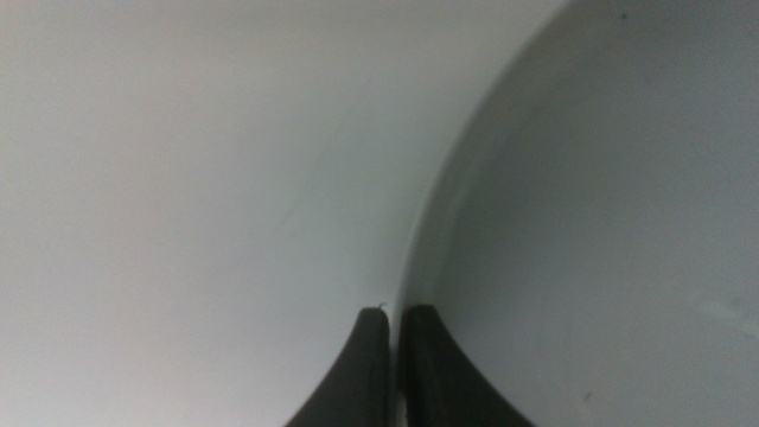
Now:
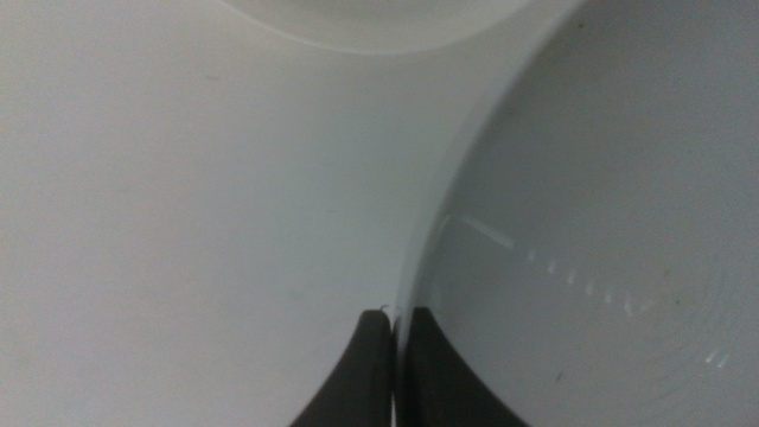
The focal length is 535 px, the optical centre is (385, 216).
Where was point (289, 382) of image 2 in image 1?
out of view
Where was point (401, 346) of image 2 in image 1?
on the gripper
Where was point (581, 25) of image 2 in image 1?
moved
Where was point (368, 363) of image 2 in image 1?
on the gripper
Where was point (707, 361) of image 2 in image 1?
out of view
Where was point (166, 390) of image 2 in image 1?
out of view
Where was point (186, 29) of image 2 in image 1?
out of view
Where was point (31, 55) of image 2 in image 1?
out of view
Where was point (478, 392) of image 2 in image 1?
on the gripper
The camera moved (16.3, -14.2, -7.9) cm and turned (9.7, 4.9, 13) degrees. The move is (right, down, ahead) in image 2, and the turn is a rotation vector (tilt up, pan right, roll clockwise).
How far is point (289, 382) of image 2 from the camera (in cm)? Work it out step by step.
Match in image 1: out of view, so can't triangulate
Estimated depth ~ 21.8 cm
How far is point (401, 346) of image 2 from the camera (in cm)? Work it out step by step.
Match in image 1: it moves with the camera, so can't triangulate
Estimated depth ~ 11.0 cm
